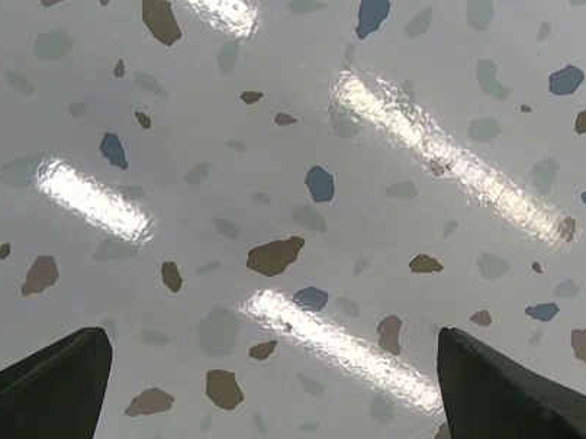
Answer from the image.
At what distance from the camera does pixel 282,157 appear (metres)? Answer: ~0.240 meters
At what distance from the camera does pixel 475,23 appear (metres)? Answer: ~0.236 meters
At what distance from the camera does pixel 543,60 appear (metres)? Answer: ~0.240 meters
At what distance from the camera does pixel 554,16 appear (metres)? Answer: ~0.237 meters
